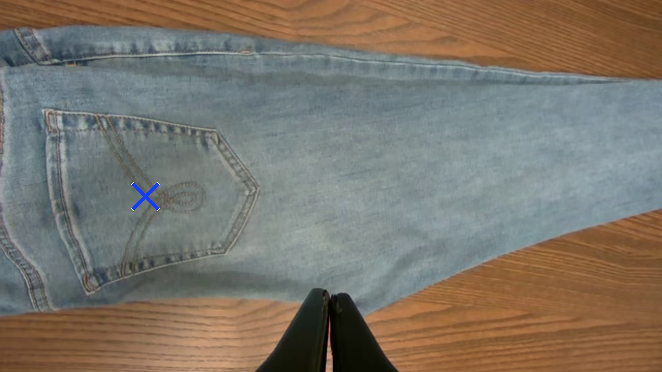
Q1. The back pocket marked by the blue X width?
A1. about 15.2 cm

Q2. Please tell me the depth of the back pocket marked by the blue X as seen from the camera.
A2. about 28.8 cm

